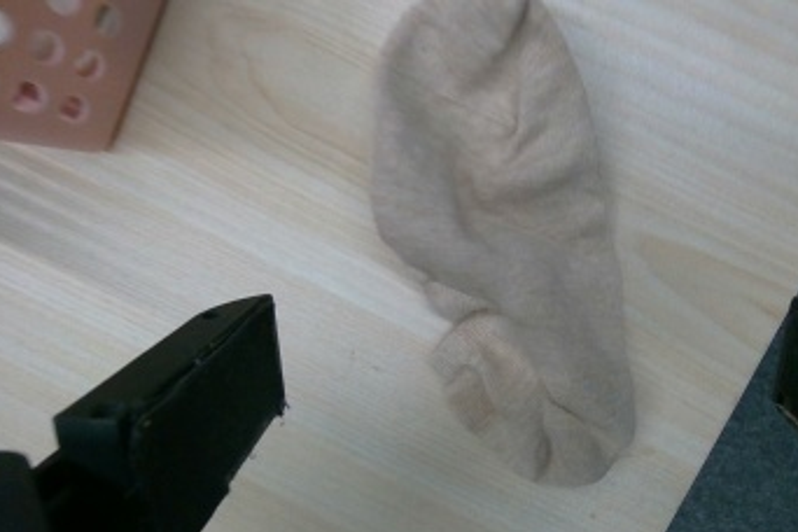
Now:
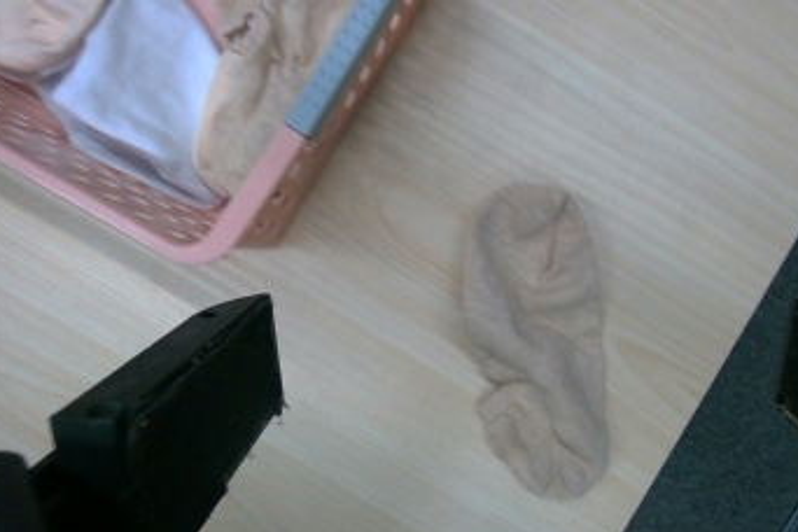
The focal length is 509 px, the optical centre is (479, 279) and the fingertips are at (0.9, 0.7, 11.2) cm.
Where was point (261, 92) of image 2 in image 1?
out of view
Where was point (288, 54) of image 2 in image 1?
out of view
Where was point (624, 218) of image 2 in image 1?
[635, 38]
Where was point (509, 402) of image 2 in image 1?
[472, 347]
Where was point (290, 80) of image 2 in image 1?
out of view
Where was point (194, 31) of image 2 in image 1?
out of view
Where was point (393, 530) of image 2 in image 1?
out of view
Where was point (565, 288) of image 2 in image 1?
[544, 158]
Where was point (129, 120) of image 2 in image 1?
out of view
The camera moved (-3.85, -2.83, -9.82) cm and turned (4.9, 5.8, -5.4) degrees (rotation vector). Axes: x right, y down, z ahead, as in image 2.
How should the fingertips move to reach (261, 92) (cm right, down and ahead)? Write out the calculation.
Same point in image 1: out of view, so can't triangulate
Depth by eye ~ 25.1 cm
Right of the camera = (x - centre x) * depth / focal length = (261 - 479) * 25.1 / 509 = -10.8 cm
Down from the camera = (y - centre y) * depth / focal length = (92 - 279) * 25.1 / 509 = -9.2 cm
Offset = (right, down, depth) - fingertips = (-10.8, -9.2, 25.1) - (0.9, 0.7, 11.2) = (-11.7, -9.9, 13.9) cm
If I closed now, would that point be between the fingertips? no
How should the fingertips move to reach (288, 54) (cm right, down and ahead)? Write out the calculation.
Same point in image 1: out of view, so can't triangulate
Depth by eye ~ 25.3 cm
Right of the camera ~ -9.6 cm
Down from the camera ~ -11.3 cm
Offset = (right, down, depth) - fingertips = (-9.6, -11.3, 25.3) - (0.9, 0.7, 11.2) = (-10.5, -12.0, 14.1) cm
If I closed now, would that point be between the fingertips? no
